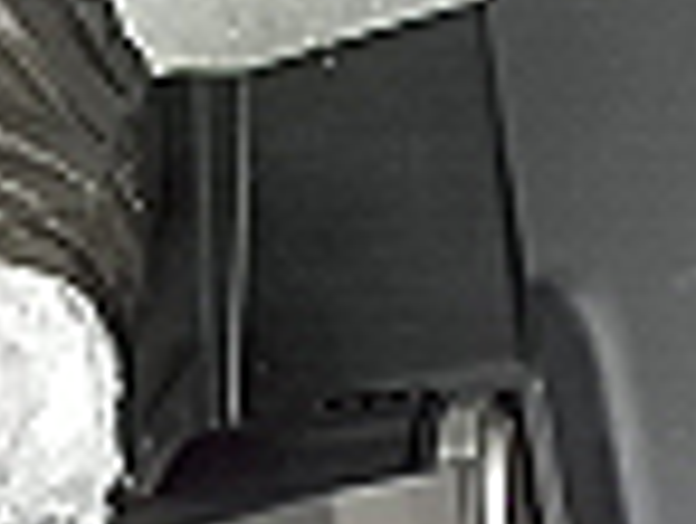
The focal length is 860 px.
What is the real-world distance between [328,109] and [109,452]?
320mm

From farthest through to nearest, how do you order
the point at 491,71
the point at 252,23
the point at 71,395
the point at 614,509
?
the point at 252,23, the point at 491,71, the point at 614,509, the point at 71,395

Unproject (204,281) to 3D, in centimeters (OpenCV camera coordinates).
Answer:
(-9.4, 1.3, 57.7)

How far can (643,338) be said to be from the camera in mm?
433

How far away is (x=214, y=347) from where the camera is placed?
569 millimetres

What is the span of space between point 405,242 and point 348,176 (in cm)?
6.5

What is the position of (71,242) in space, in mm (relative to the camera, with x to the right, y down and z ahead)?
(-104, -7, 334)

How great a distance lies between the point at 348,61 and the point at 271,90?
67 mm

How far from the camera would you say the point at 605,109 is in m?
0.455

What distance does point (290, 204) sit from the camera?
58.5cm

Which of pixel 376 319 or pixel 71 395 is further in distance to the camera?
pixel 376 319

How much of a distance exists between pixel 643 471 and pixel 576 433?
37 millimetres

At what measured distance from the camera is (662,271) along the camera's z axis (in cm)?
43.5

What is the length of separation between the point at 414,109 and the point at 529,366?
18.8cm

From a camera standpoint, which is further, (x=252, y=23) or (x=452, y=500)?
(x=252, y=23)

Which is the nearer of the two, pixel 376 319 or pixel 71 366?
pixel 71 366

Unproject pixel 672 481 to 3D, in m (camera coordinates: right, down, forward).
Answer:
(0.160, 0.109, 0.416)

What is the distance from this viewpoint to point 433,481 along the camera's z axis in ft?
1.078

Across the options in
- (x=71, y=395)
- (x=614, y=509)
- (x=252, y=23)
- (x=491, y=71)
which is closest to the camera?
(x=71, y=395)

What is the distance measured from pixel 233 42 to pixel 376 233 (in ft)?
1.237

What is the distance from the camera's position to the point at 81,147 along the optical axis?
14.05 inches

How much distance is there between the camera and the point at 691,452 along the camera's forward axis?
0.416 meters

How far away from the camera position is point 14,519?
0.324 meters
